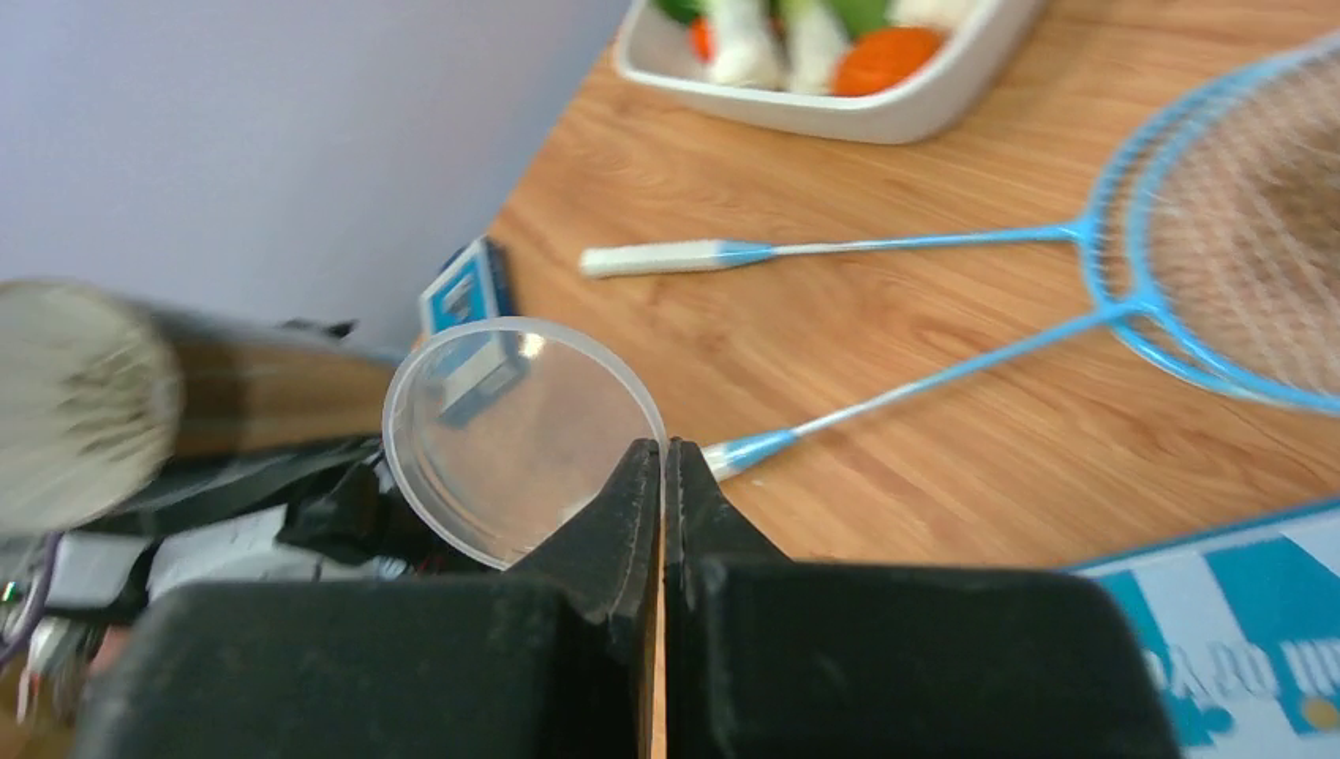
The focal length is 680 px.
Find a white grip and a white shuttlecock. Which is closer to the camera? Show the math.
White grip: pixel (658, 256), depth ≈ 58.8 cm
White shuttlecock: pixel (90, 378), depth ≈ 17.5 cm
Depths: 17.5 < 58.8
Closer: white shuttlecock
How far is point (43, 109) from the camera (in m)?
0.60
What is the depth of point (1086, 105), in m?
0.42
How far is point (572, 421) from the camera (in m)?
0.17
